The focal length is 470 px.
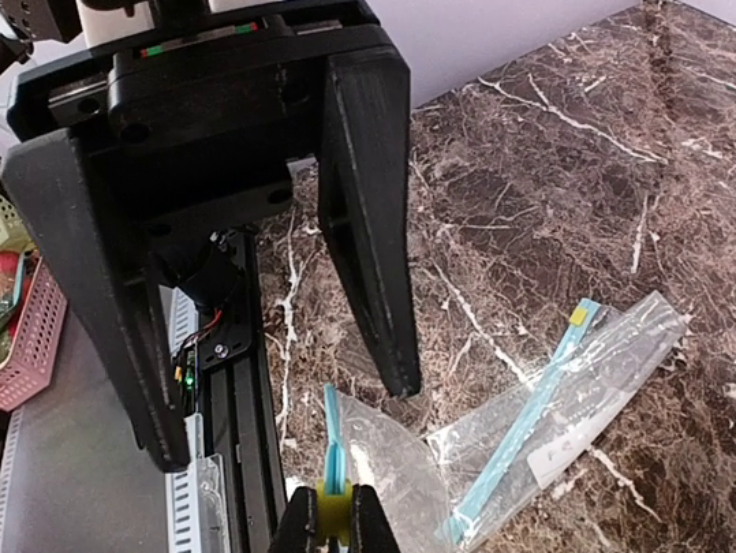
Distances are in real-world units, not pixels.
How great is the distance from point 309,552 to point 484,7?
0.658 m

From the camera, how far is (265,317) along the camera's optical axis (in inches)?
18.45

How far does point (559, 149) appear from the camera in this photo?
43.9cm

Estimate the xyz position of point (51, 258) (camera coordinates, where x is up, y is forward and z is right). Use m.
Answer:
(0.003, 0.080, -0.064)

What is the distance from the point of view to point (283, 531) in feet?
0.239

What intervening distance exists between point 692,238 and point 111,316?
396 millimetres

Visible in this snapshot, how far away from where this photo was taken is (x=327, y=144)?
12.0 centimetres

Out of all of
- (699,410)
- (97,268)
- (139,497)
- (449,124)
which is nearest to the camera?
(97,268)

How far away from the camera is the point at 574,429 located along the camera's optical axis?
27.1cm

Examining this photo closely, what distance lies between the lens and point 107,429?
46.4 centimetres

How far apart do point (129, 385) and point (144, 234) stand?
2.37 inches

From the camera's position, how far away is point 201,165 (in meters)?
0.125

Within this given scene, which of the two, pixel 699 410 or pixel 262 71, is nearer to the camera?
pixel 262 71

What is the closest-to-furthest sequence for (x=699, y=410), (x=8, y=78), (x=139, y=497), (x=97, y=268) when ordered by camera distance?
(x=97, y=268) → (x=699, y=410) → (x=8, y=78) → (x=139, y=497)

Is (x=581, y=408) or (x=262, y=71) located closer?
(x=262, y=71)

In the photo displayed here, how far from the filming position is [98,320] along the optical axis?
0.082 m

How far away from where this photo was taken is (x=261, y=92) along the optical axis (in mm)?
101

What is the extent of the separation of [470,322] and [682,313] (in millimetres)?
168

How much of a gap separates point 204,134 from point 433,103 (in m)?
0.533

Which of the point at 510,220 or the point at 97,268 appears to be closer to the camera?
the point at 97,268

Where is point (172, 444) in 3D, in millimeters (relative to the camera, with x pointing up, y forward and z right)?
(-36, 89, -41)

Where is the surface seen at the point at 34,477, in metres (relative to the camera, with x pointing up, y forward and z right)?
(-0.269, 0.466, -0.432)

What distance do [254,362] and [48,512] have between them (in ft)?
1.107
